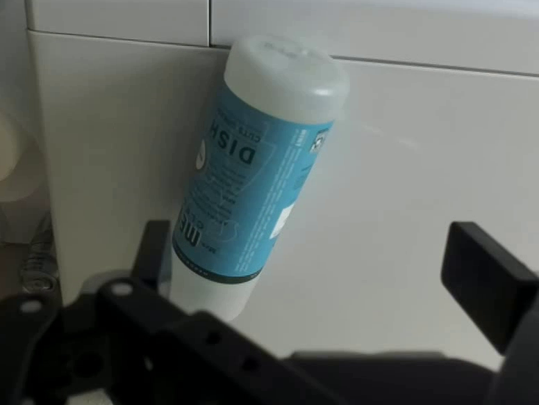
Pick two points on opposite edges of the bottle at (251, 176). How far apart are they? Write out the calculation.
Physical size: about 5.9 cm
Opposite edges: (196, 158), (299, 193)
Size in pixels = sqrt((299 - 196)^2 + (193 - 158)^2) = 109 px
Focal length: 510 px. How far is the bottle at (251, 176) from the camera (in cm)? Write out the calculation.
Depth = focal length * physical size / size in pixels = 510 * 5.9 / 109 = 27.6 cm
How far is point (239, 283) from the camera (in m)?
0.309
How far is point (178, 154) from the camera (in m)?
0.322
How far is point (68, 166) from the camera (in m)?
0.334
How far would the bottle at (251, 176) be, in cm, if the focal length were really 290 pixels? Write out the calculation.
Depth = focal length * physical size / size in pixels = 290 * 5.9 / 109 = 15.7 cm
